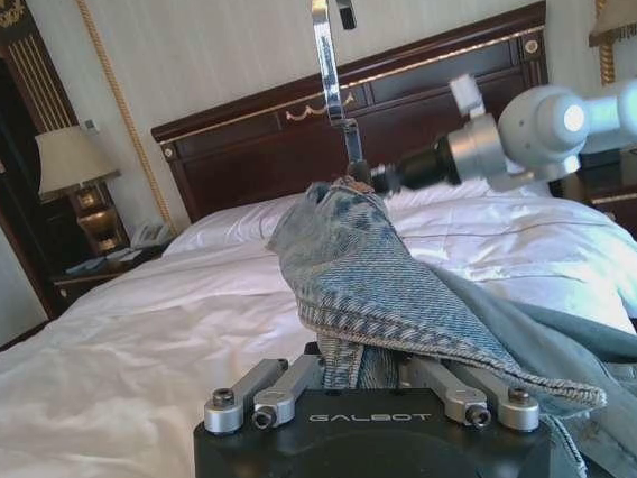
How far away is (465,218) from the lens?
1230mm

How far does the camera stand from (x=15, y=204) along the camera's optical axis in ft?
10.724

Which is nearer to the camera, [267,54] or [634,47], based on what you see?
[634,47]

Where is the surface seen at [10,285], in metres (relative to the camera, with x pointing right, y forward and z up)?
(-2.256, 3.282, -0.343)

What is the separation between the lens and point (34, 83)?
2.637m

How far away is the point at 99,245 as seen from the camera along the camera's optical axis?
2592 mm

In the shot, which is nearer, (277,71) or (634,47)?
(634,47)

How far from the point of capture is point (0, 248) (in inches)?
128.28

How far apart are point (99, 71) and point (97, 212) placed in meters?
0.777

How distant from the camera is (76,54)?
8.164 feet

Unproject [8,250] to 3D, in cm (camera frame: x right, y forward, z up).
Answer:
(-227.7, 329.6, -8.8)

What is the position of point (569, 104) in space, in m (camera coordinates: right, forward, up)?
(0.255, 0.442, 0.137)

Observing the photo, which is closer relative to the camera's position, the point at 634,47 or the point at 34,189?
the point at 634,47

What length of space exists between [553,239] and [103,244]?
2.391 m

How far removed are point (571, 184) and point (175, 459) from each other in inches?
69.16

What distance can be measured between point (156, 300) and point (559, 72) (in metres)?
1.718

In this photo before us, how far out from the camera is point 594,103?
0.460 meters

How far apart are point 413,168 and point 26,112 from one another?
12.159 feet

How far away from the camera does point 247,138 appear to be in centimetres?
225.9

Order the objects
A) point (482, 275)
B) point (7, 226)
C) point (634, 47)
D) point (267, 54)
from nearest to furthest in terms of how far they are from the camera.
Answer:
point (482, 275), point (634, 47), point (267, 54), point (7, 226)

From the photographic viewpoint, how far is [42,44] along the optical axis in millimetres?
2539

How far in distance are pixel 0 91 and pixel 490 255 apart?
11.896 feet

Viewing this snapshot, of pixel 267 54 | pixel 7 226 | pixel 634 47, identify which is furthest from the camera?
pixel 7 226
